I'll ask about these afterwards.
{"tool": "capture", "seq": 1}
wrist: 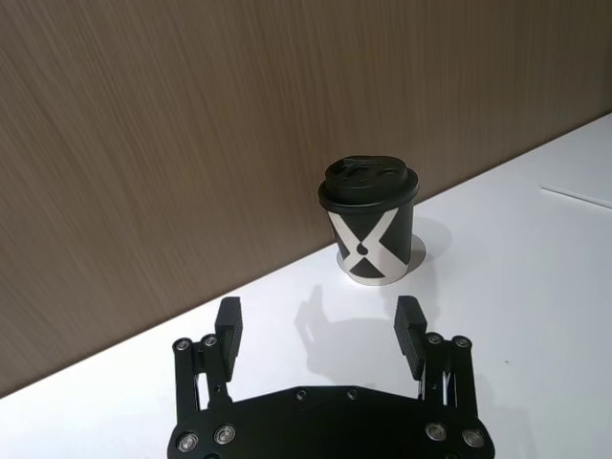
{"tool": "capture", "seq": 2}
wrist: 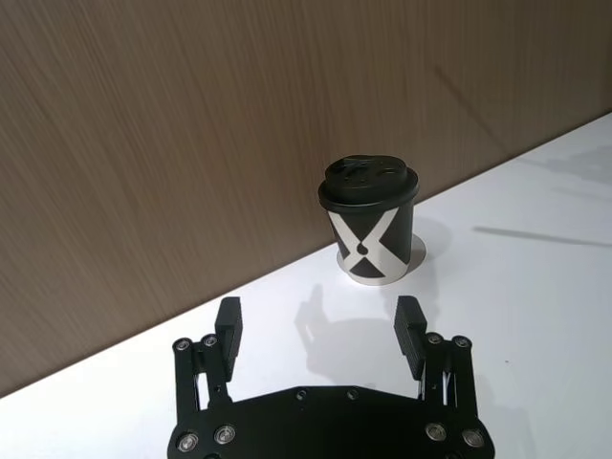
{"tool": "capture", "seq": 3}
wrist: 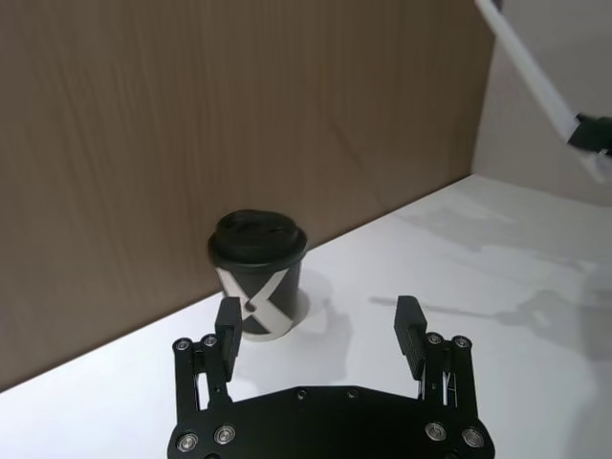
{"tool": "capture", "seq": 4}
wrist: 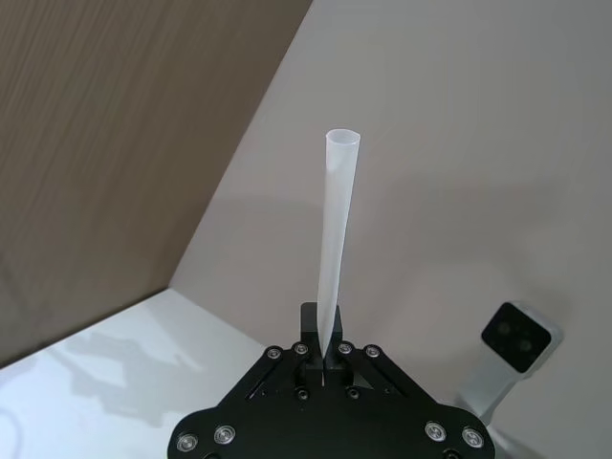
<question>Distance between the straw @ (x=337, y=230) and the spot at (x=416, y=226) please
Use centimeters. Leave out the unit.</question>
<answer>48.0</answer>
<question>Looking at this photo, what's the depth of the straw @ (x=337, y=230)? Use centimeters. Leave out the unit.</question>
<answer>13.1</answer>
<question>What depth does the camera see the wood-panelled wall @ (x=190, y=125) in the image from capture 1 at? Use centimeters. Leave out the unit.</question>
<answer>32.7</answer>
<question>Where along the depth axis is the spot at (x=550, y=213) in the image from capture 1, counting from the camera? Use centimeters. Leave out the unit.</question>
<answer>40.5</answer>
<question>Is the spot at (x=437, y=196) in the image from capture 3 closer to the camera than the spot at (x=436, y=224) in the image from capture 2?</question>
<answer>no</answer>
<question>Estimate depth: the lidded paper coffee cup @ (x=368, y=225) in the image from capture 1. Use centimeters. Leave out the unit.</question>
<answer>31.4</answer>
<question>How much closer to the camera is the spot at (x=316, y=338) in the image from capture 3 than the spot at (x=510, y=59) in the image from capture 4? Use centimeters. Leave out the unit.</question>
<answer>17.5</answer>
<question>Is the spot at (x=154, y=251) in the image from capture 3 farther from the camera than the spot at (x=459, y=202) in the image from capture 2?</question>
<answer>no</answer>
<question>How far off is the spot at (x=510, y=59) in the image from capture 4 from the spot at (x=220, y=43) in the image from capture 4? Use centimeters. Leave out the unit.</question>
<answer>39.5</answer>
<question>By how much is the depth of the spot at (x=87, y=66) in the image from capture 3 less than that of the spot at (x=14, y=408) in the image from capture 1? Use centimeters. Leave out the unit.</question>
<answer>4.9</answer>
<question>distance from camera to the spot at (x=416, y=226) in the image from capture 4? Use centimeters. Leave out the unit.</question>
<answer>58.3</answer>
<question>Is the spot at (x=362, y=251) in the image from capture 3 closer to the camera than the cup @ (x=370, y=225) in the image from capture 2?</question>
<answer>no</answer>
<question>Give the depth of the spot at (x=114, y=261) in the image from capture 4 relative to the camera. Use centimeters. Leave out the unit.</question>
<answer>48.8</answer>
